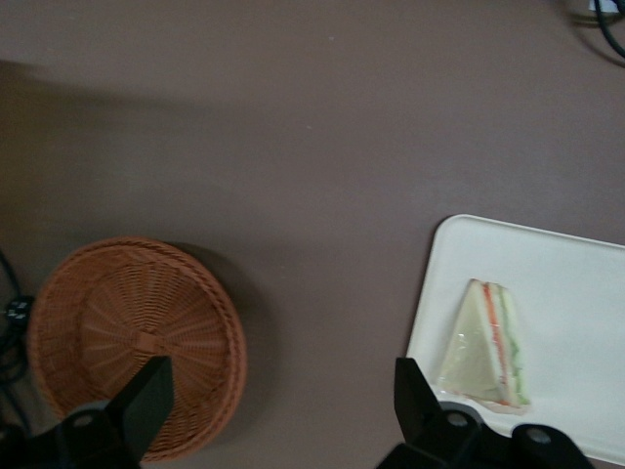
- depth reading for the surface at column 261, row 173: 19.4 inches
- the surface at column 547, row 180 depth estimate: 18.0 inches
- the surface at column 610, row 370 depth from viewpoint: 18.3 inches
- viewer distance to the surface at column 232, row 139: 19.5 inches
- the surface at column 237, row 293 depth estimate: 20.1 inches
